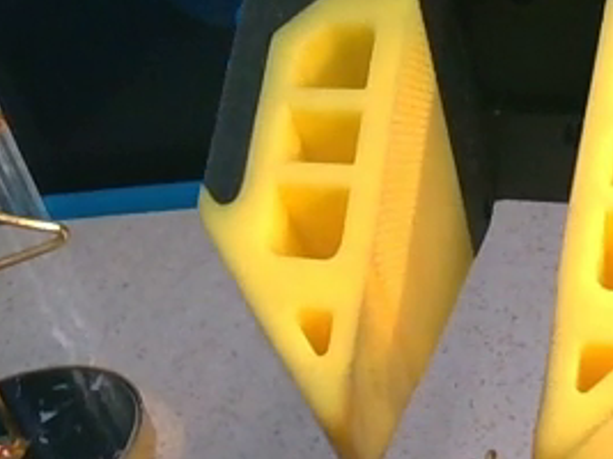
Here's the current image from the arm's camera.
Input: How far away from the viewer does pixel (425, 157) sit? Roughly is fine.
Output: 13 cm
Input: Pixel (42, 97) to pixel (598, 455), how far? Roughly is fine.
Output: 79 cm
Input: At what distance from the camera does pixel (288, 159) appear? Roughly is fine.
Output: 12 cm
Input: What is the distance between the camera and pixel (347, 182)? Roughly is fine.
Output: 11 cm
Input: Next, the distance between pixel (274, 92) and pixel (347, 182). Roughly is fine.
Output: 2 cm
